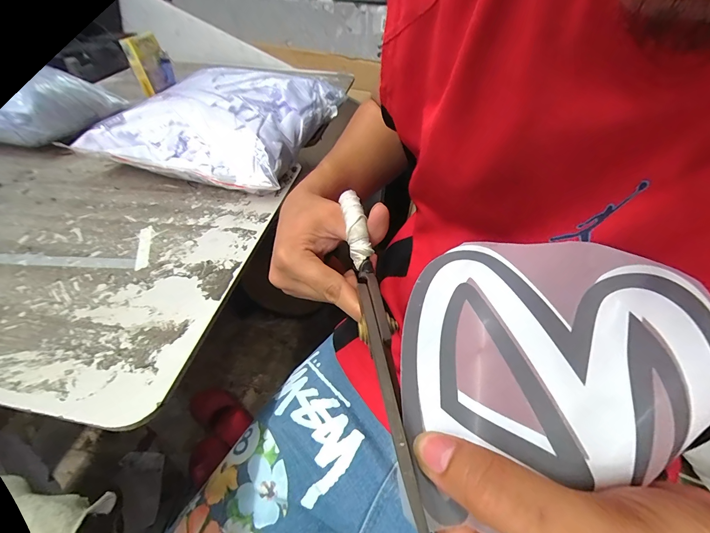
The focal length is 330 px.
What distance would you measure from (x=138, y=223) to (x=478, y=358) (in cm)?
41.0

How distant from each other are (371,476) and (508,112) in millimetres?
335

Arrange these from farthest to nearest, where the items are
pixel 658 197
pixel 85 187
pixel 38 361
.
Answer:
pixel 85 187
pixel 38 361
pixel 658 197

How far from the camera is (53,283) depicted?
0.327 m

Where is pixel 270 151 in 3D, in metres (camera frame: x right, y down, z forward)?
(-0.109, -0.149, 0.425)

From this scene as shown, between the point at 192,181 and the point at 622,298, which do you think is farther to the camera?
the point at 192,181

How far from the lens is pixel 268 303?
119.4 centimetres

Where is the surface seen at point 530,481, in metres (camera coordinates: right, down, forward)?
(0.054, 0.066, 0.101)

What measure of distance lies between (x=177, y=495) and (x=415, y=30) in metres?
1.060

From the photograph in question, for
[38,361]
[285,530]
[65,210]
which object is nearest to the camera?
[38,361]

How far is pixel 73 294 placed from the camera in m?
0.318

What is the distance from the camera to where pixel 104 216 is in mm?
402

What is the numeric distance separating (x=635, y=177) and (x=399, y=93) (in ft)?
0.594

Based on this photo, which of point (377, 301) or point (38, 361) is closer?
point (377, 301)

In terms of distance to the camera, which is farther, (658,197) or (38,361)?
(38,361)

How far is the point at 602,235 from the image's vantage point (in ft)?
0.599

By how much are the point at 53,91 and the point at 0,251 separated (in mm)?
310

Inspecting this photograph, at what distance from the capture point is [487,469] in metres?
0.106

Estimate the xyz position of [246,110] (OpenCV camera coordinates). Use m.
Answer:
(-0.155, -0.221, 0.466)

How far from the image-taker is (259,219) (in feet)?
1.331

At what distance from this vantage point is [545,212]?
21.7cm

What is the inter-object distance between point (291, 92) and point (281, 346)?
0.865 meters

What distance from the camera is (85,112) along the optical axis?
563mm
